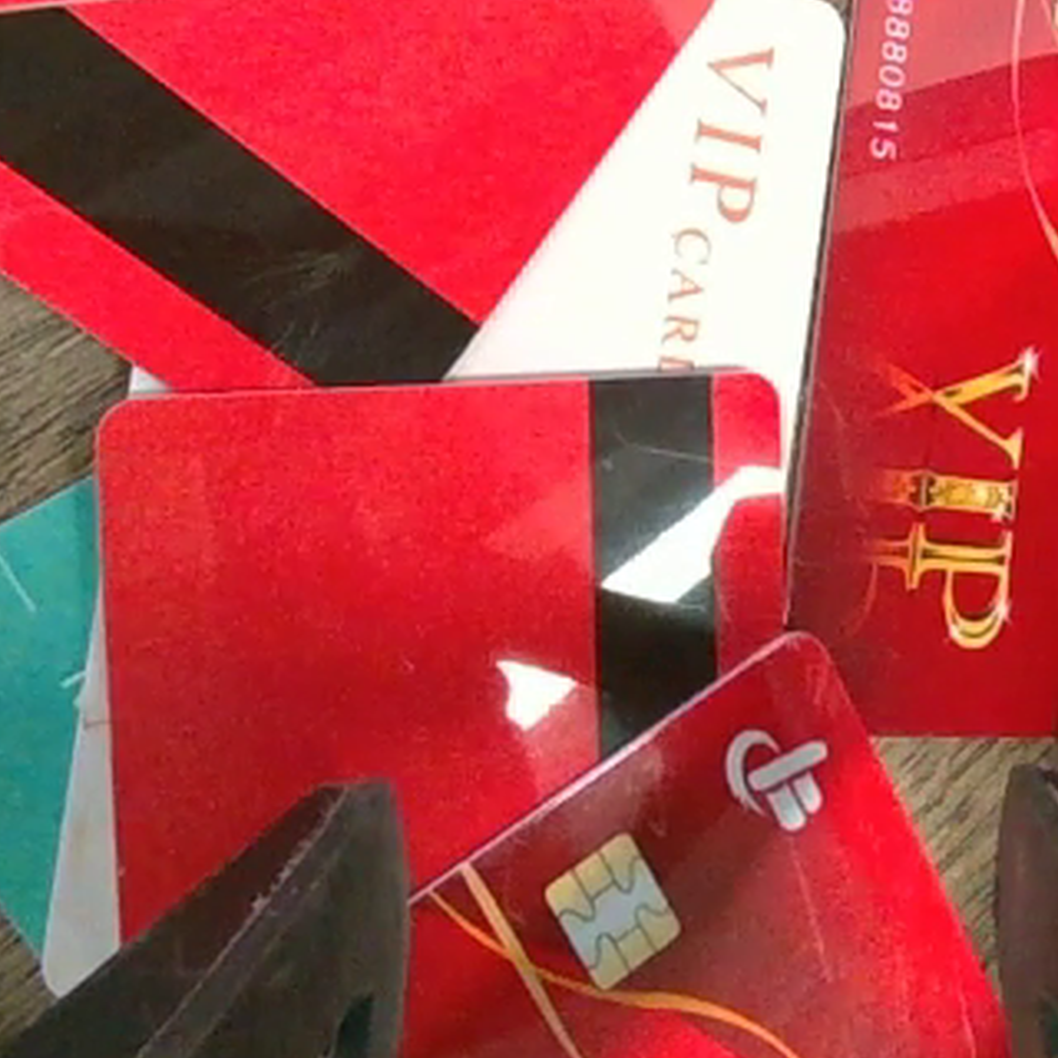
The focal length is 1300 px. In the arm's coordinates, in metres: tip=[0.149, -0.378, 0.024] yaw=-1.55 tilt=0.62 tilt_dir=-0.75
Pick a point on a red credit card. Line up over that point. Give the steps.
Red credit card: at (1036, 299)
Where the gripper would land: (630, 805)
Error right in the image ≈ 0.044 m
Error up in the image ≈ 0.043 m
Image right, in the arm's axes = (cos(yaw), sin(yaw)) = (cos(-1.55), sin(-1.55)) = (0.021, -1.000)
Image up, in the arm's axes = (-sin(yaw), cos(yaw)) = (1.000, 0.021)
Move = error right × image right + error up × image up = 0.044 × (0.021, -1.000) + 0.043 × (1.000, 0.021) = (0.044, -0.043) m
New position = tip + move = (0.149, -0.378) + (0.044, -0.043) = (0.193, -0.421) m
Length of the move = √(0.044² + (-0.043)²) = 0.062 m
Lined up before the move (within 0.02 m)? 0.062 ≥ 0.02, so no
